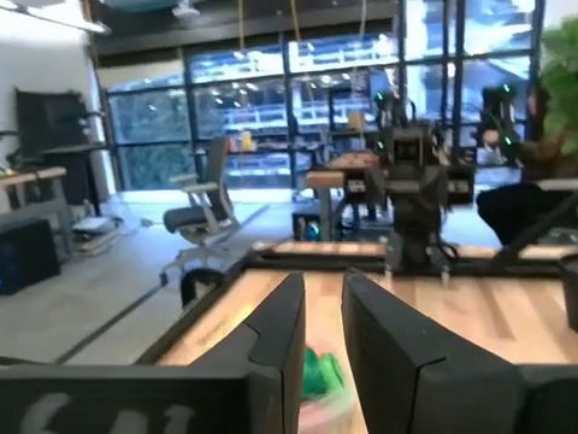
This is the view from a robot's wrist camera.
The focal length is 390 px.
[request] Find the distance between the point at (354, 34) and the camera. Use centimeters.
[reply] I'd say 432.6 cm.
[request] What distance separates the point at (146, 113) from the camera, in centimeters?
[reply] That's 500.8 cm.
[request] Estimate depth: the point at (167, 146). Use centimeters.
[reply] It's about 503.4 cm away.
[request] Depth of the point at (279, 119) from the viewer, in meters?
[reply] Its depth is about 4.668 m.
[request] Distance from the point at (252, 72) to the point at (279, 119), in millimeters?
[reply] Looks like 641 mm.
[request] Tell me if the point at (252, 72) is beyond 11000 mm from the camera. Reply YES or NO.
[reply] NO.
